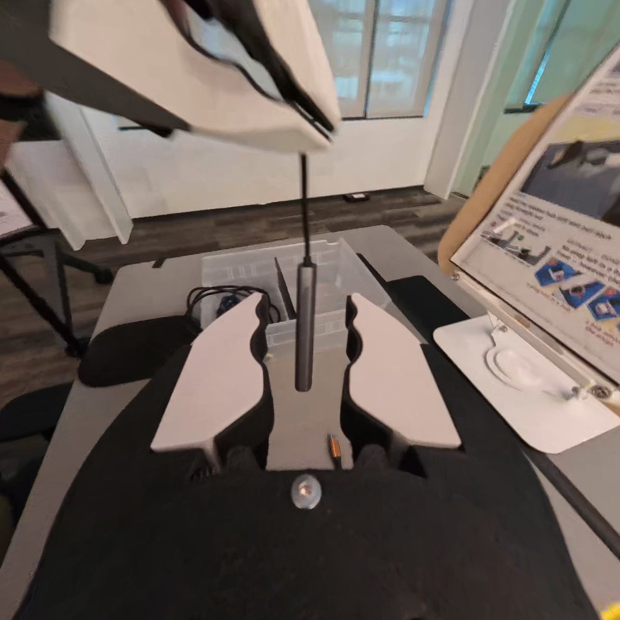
distance from the table seen at <151, 285> to the surface at <496, 261> is roughly 65.6 cm
The distance from the surface at <390, 118> to the white stand seen at <503, 386> is 315.7 cm.
The distance from the camera to the white stand seen at <503, 386> is 39.5 cm.
Between the surface at <208, 95> and the surface at <237, 432>, the one closer to the camera is the surface at <237, 432>.
The table seen at <151, 285> is farther from the camera than the surface at <457, 258> by 21.2 cm.
